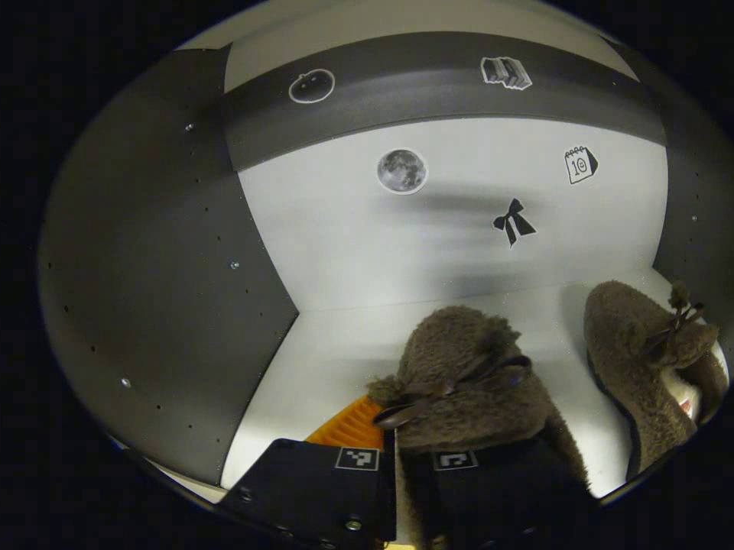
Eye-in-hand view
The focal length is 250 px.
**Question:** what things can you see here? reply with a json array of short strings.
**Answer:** ["brown fuzzy slippers", "orange ridged object", "moon sticker", "bow sticker", "calendar sticker", "books sticker", "round dark sticker with a face", "black gripper fingers with square markers"]

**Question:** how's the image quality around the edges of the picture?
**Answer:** it's a fisheye-style view, so the edges look curved and the corners fade to black.

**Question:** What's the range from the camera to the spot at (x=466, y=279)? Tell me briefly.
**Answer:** The spot at (x=466, y=279) appears at a camera distance of 8.8in.

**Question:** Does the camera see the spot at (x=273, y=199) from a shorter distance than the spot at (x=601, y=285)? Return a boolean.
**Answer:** false

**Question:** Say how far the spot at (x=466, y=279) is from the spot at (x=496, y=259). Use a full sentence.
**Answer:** distance from the spot at (x=466, y=279) to the spot at (x=496, y=259) is roughly 1.5in

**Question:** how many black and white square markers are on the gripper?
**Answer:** two of them

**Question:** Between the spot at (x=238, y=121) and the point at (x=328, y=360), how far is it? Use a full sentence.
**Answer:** The direct distance between the point at (x=328, y=360) and the spot at (x=238, y=121) works out to 10.7in.

